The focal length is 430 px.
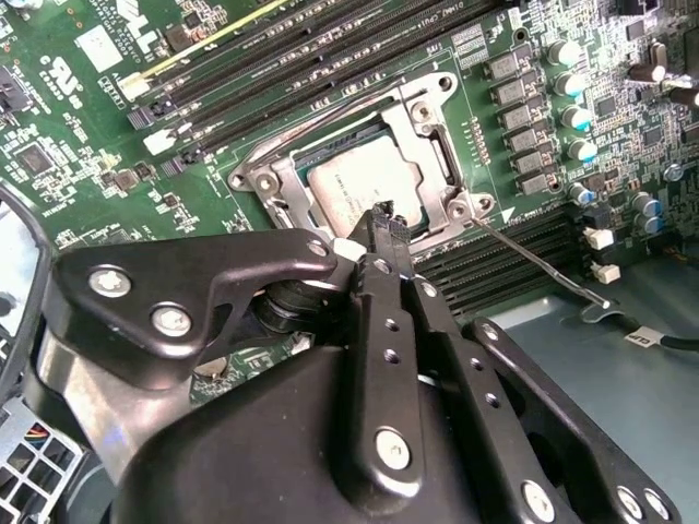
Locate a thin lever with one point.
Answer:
(536, 260)

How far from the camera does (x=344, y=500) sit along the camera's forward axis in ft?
0.21

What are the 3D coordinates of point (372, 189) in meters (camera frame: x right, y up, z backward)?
(0.010, 0.030, -0.183)

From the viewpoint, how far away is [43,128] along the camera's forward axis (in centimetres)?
17.4

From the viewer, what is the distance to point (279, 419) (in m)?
0.07

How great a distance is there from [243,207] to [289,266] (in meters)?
0.10

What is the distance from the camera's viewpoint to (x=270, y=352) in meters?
0.23

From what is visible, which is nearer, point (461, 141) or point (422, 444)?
point (422, 444)

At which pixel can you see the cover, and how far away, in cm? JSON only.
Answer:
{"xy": [421, 115], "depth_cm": 17.1}

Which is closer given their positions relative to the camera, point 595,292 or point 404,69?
point 404,69

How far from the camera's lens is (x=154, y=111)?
159 millimetres

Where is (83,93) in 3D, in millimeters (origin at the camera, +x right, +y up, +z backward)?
(-104, 66, -168)

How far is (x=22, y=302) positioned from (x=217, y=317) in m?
0.20

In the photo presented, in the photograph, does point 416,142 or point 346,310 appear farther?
point 416,142

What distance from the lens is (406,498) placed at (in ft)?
0.20

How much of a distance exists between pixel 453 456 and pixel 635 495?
3.7 cm

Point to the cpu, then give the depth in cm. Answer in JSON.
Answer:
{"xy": [358, 181], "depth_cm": 18.1}

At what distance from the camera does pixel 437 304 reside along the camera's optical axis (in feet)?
0.40

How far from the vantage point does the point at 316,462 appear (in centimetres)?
6.6

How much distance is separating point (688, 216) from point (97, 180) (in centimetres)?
27.0
